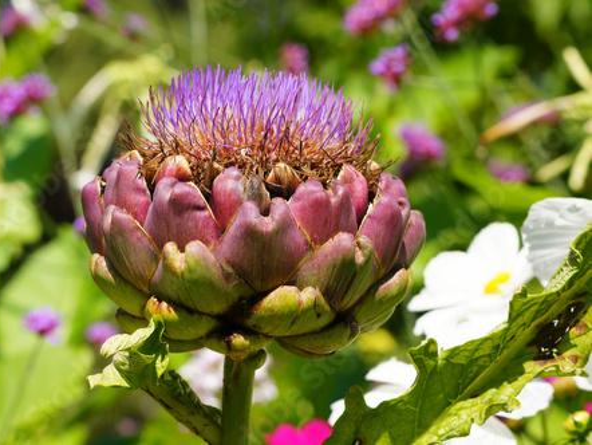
1. The white flower near (472, 287) — depth?
~0.443 m
2. what is distance of the globe artichoke near (251, 217) to the camera
~0.357 m
3. I need to know if the spot at pixel (346, 249) is closer than 0.2 m to the camera. (Y/N)
N
4. Could you estimate how far the spot at pixel (563, 205) is from the camera?
~0.380 m
5. Check whether the distance from the camera to the spot at pixel (318, 252) exceeds 0.5 m. (Y/N)
N
